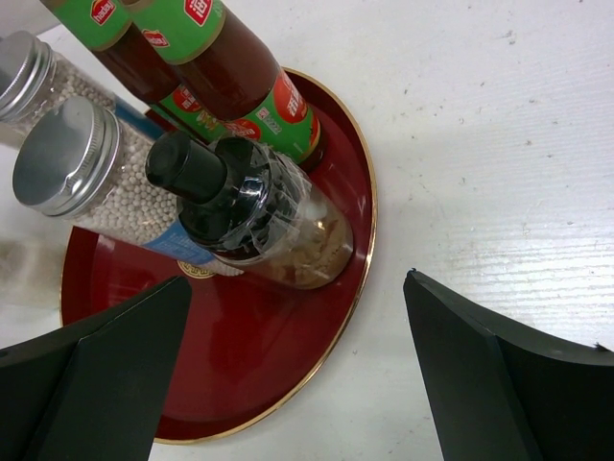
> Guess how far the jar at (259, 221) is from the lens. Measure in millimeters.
Roughly 168 millimeters.
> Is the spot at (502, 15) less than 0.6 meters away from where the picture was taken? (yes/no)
yes
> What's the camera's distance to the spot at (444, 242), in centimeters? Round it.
It's about 24 centimeters away.
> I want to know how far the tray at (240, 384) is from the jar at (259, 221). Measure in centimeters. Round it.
Approximately 15 centimeters.
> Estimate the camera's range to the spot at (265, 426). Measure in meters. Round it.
Its depth is about 0.25 meters.
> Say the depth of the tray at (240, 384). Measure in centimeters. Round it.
26 centimeters from the camera.
